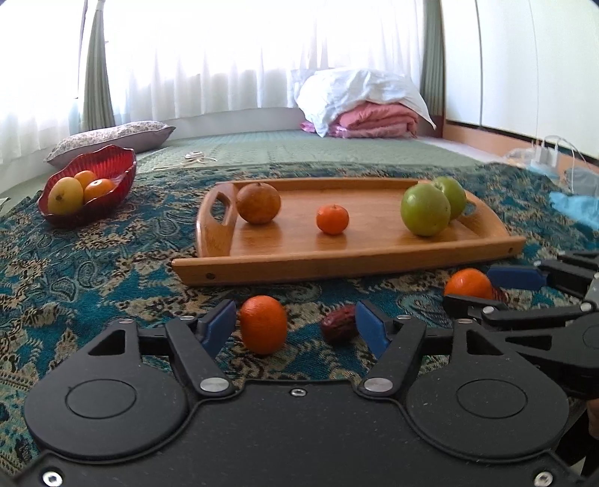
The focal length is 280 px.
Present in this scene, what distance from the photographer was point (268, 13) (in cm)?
129.6

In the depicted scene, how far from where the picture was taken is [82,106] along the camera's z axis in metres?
1.144

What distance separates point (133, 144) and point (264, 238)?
118.9 centimetres

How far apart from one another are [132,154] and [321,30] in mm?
1544

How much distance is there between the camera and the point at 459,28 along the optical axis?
1.125m

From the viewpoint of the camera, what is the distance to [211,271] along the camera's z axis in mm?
217

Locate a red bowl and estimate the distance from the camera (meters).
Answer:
(112, 168), 0.475 meters

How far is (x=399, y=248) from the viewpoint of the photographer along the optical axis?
0.767 feet

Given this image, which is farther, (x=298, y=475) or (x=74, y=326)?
(x=74, y=326)

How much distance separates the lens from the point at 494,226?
0.932 feet

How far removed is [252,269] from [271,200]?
0.369 ft

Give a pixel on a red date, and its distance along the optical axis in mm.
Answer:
[339, 328], 164 mm

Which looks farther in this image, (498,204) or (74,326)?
(498,204)

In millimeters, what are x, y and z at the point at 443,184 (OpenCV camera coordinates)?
(182, -64, 315)

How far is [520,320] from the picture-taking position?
89mm

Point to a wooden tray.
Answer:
(292, 258)

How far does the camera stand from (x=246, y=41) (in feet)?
4.478

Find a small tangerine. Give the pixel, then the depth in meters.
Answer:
[332, 219], 0.290 meters

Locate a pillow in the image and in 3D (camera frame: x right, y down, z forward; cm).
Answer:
(112,136), at (-87.1, -46.7, 104.1)

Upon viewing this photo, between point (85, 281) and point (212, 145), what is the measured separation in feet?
3.390

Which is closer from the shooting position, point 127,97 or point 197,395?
point 197,395

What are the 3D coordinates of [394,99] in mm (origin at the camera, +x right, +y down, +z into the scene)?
(514, -736, 1315)
